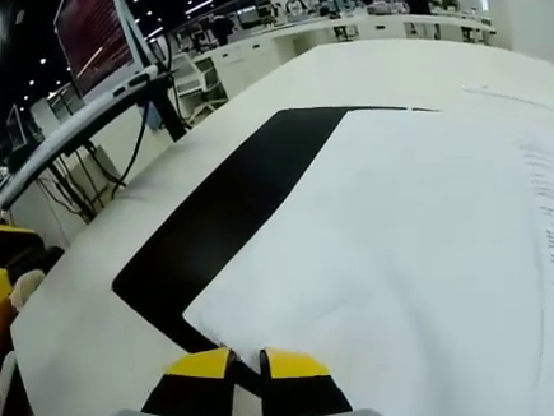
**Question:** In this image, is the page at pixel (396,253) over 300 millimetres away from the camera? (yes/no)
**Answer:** No.

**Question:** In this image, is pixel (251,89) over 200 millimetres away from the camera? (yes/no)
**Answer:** Yes.

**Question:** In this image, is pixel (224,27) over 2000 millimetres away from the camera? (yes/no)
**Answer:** Yes.

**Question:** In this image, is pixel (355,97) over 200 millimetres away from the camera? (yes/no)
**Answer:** Yes.

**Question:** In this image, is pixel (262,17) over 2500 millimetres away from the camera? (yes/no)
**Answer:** Yes.

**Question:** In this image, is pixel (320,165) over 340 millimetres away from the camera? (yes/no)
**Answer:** No.

